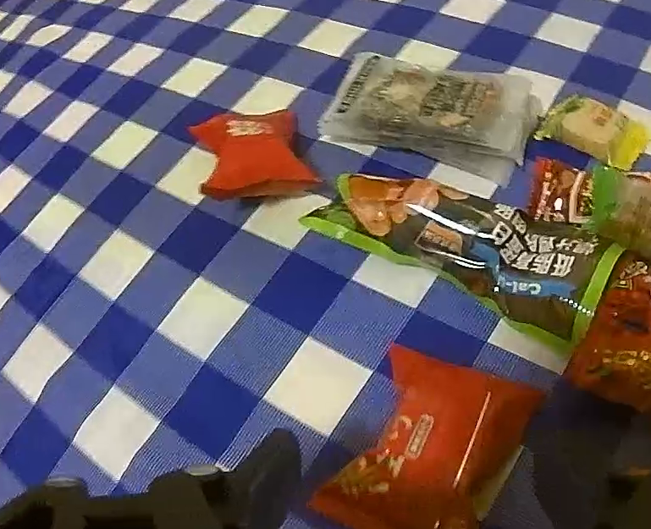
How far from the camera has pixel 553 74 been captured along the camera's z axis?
0.902ft

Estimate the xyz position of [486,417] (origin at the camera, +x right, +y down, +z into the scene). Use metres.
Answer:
(0.043, 0.042, 0.165)

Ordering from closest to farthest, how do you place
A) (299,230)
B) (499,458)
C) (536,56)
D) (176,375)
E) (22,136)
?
(499,458) < (176,375) < (299,230) < (536,56) < (22,136)

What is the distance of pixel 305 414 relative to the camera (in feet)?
0.674

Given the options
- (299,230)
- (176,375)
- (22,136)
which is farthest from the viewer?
(22,136)

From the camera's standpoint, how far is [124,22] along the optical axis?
1.278 feet

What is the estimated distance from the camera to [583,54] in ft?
0.917

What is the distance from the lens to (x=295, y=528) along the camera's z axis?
0.600 feet

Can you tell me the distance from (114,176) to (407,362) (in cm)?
18.5

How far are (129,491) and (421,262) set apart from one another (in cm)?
13.1

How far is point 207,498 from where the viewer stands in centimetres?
9.8

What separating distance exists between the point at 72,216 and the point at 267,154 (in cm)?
11.1

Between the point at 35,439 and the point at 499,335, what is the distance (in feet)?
0.590

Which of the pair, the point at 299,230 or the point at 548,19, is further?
the point at 548,19

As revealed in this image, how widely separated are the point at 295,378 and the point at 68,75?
0.885ft

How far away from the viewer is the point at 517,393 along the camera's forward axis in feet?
0.580

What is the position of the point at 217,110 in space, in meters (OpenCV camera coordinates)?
(-0.056, -0.077, 0.309)

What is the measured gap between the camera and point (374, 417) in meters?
0.200

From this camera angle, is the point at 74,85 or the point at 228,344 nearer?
the point at 228,344

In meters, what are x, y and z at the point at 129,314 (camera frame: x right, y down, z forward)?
(-0.080, 0.019, 0.247)

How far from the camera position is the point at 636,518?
75 millimetres

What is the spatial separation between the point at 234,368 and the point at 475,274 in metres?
0.091

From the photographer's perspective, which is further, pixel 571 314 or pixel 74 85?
pixel 74 85
